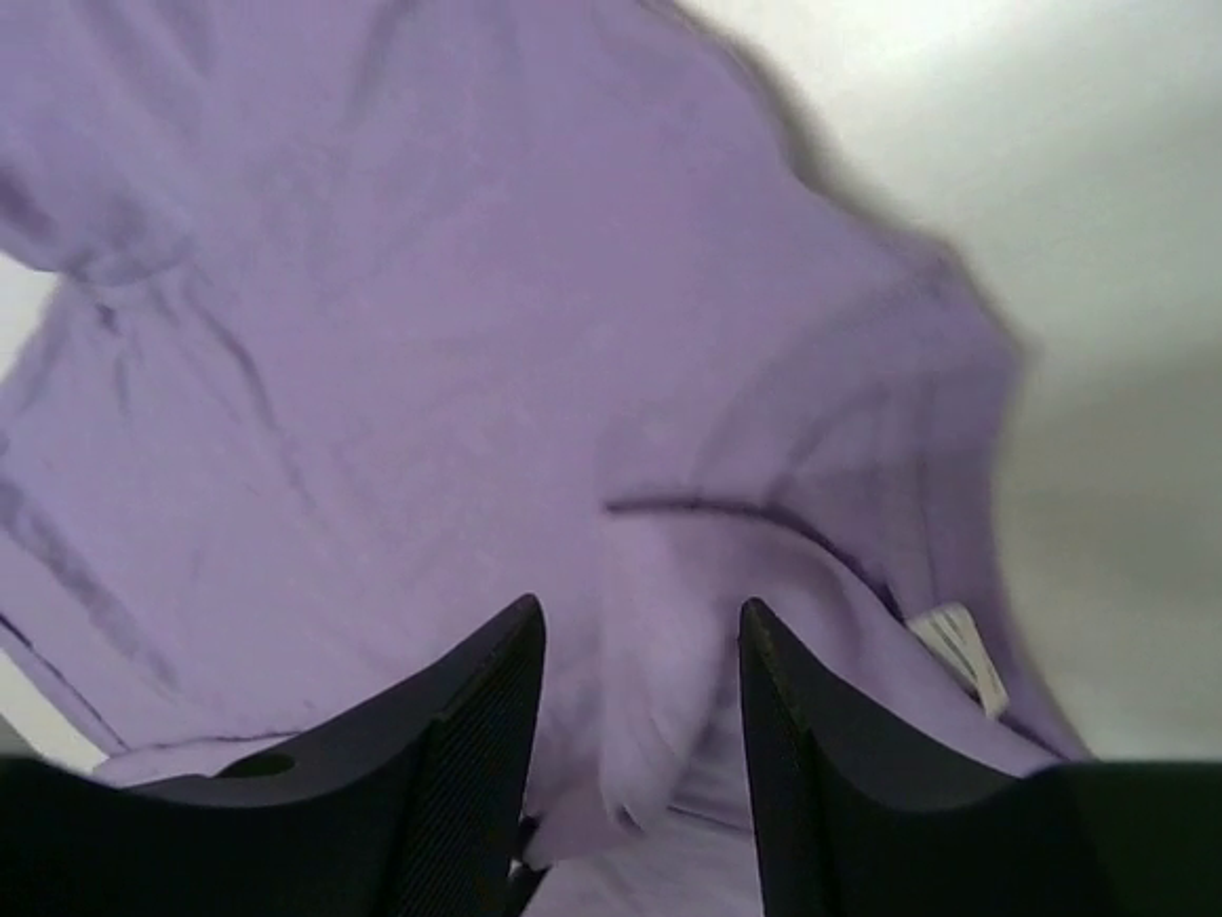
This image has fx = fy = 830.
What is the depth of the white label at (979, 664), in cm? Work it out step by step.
True size ≈ 3.1 cm
Opposite edges: (930, 610), (1009, 698)
Size in pixels = √((1009 − 930)² + (698 − 610)²) = 118 px
Depth = focal length × true size / size in pixels = 830 × 3.1 / 118 = 21.8 cm
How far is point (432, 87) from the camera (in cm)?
19.1
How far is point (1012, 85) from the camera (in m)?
0.141
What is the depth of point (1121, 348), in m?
0.156
